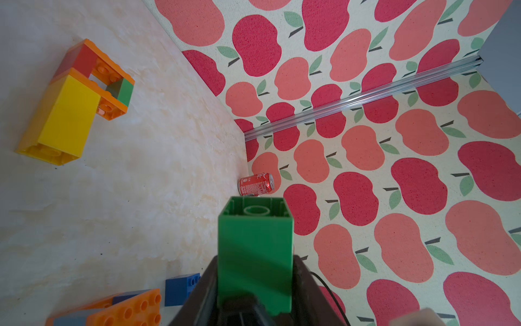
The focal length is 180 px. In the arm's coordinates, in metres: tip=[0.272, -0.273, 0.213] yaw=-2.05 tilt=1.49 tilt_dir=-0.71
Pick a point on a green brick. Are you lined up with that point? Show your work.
Green brick: at (255, 234)
Going straight down, the gripper lands at: (8, 301)
Gap right in the image: about -0.027 m (measured in the arm's xy plane; from this camera angle, the point appears right of the landing spot)
Gap up in the image: about 0.000 m
Image right, in the arm's axes = (cos(yaw), sin(yaw)) = (cos(-2.05), sin(-2.05)) = (-0.461, -0.887)
Image up, in the arm's axes = (-sin(yaw), cos(yaw)) = (0.887, -0.461)
Move = gap right * image right + gap up * image up = -0.027 * (-0.461, -0.887) + 0.000 * (0.887, -0.461) = (0.012, 0.024) m
Goal = tip + move = (0.272, -0.273) + (0.012, 0.024) = (0.284, -0.249) m
Distance to move = sqrt(0.012^2 + 0.024^2) = 0.027 m
Lined up (within 0.02 m)? 0.027 >= 0.02, so no
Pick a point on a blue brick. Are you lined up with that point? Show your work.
Blue brick: at (180, 289)
Going straight down, the gripper lands at: (8, 301)
Gap right in the image: about 0.150 m
Gap up in the image: about 0.044 m
Image right, in the arm's axes = (cos(yaw), sin(yaw)) = (cos(-2.05), sin(-2.05)) = (-0.461, -0.887)
Image up, in the arm's axes = (-sin(yaw), cos(yaw)) = (0.887, -0.461)
Move = gap right * image right + gap up * image up = 0.150 * (-0.461, -0.887) + 0.044 * (0.887, -0.461) = (-0.030, -0.153) m
Goal = tip + move = (0.272, -0.273) + (-0.030, -0.153) = (0.242, -0.426) m
Distance to move = sqrt((-0.030)^2 + (-0.153)^2) = 0.156 m
Lined up (within 0.02 m)? 0.156 >= 0.02, so no
